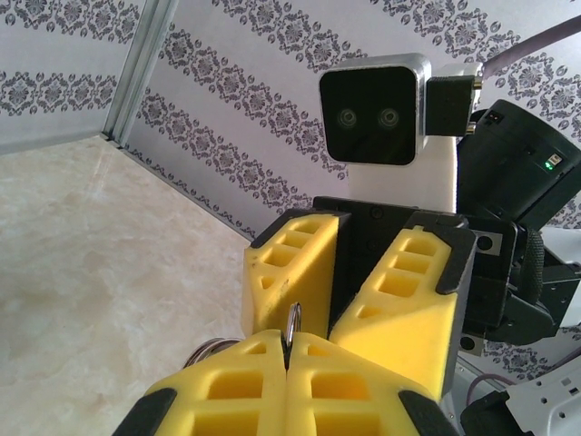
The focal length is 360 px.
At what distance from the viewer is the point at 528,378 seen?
713 millimetres

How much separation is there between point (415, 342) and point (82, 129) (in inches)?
29.76

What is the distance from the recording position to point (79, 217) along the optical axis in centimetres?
49.2

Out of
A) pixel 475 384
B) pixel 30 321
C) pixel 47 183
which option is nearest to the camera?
pixel 30 321

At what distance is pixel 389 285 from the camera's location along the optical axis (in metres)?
0.11

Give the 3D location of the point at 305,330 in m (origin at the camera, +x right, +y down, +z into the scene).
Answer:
(0.008, 0.041, 0.136)

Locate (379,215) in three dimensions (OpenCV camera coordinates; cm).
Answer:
(4.3, -0.2, 16.2)

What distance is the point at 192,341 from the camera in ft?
1.41

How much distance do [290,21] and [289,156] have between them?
0.765 feet

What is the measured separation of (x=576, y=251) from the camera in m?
0.26

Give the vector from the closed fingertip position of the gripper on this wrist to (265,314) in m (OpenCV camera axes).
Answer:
(-0.006, -0.006, 0.014)

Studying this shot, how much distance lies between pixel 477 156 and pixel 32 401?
0.39 meters

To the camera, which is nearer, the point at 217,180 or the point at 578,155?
the point at 578,155

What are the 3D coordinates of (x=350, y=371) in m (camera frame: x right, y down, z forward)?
(0.013, 0.030, 0.071)

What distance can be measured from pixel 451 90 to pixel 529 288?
0.16m

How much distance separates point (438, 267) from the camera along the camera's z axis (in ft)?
0.37

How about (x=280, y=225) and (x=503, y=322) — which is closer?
(x=280, y=225)

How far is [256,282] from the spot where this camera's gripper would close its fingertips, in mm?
29

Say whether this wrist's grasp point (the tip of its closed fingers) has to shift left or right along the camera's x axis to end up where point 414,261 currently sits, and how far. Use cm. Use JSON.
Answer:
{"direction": "right", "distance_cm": 4.2}

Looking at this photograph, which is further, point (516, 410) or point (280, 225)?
point (516, 410)

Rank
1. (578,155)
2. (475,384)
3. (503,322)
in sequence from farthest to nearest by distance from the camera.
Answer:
(475,384)
(503,322)
(578,155)

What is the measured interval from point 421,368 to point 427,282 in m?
0.02

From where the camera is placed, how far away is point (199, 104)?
0.70 meters

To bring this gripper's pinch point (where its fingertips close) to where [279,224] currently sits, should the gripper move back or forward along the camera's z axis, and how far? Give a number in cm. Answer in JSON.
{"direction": "forward", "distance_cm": 5.7}

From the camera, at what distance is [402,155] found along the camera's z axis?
15.1 centimetres

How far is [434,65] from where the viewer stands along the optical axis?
1.880ft

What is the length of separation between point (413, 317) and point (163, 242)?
1.636 ft
